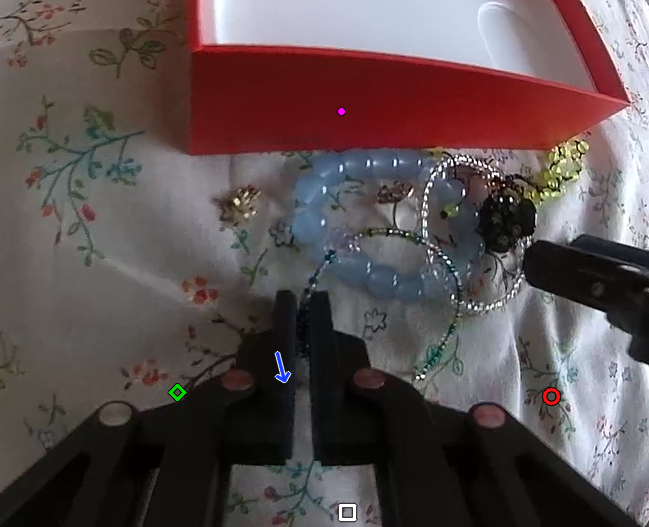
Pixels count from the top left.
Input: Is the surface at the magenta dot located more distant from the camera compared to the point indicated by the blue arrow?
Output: Yes.
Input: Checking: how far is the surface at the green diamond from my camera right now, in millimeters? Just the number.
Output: 110
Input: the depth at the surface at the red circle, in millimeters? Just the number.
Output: 154
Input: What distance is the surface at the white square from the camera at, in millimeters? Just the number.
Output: 122
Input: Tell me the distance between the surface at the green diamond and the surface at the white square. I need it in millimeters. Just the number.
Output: 75
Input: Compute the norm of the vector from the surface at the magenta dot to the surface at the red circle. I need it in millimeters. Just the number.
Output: 156
